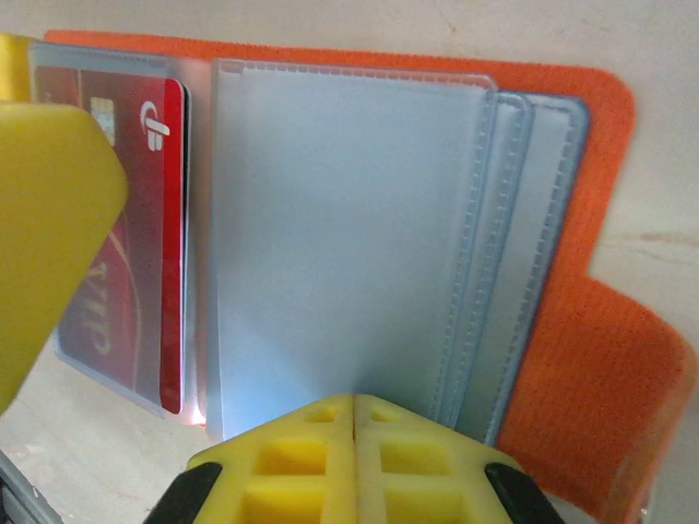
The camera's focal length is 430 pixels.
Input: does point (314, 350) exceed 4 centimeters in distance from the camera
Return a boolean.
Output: true
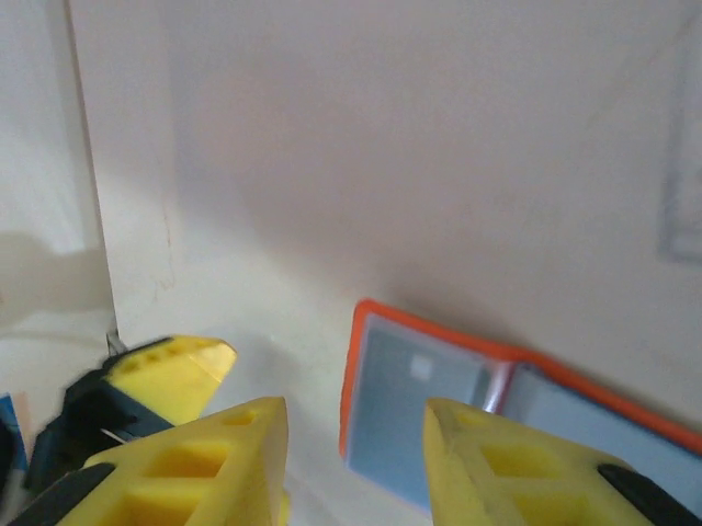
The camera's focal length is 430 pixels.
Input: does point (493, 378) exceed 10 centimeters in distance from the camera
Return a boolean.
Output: true
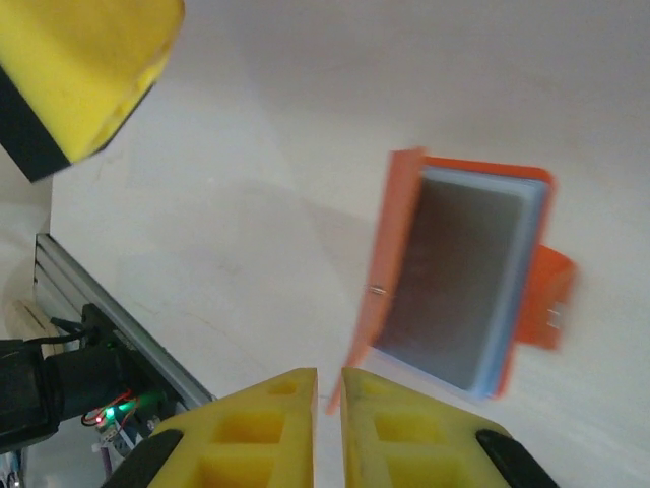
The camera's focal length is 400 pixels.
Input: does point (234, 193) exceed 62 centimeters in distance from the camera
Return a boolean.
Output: false
